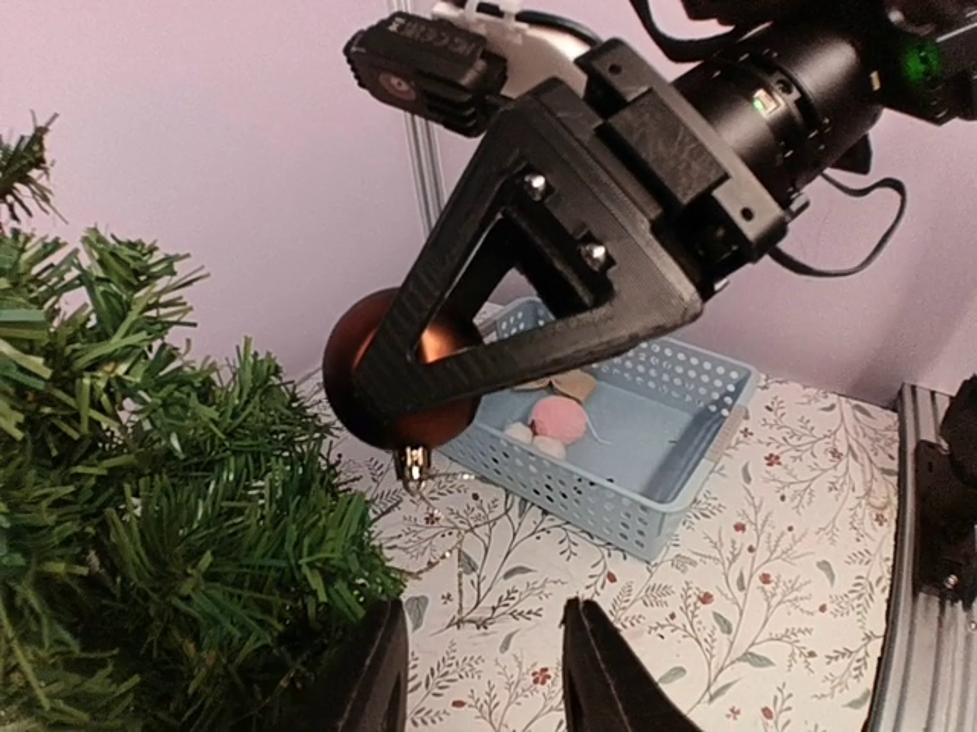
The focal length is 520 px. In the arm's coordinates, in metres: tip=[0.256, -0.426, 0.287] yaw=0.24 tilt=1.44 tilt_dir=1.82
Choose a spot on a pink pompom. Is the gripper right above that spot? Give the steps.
Pink pompom: at (557, 418)
Going straight down, the gripper lands: below the image
Error right in the image ≈ 0.052 m
Error up in the image ≈ 0.339 m
Image right, in the arm's axes = (cos(yaw), sin(yaw)) = (cos(0.24), sin(0.24)) = (0.971, 0.238)
Image up, in the arm's axes = (-sin(yaw), cos(yaw)) = (-0.238, 0.971)
Move = error right * image right + error up * image up = 0.052 * (0.971, 0.238) + 0.339 * (-0.238, 0.971) = (-0.030, 0.342) m
New position = tip + move = (0.256, -0.426) + (-0.030, 0.342) = (0.226, -0.084) m
Length of the move = sqrt((-0.030)^2 + 0.342^2) = 0.343 m
Lined up (within 0.02 m)? 0.343 >= 0.02, so no
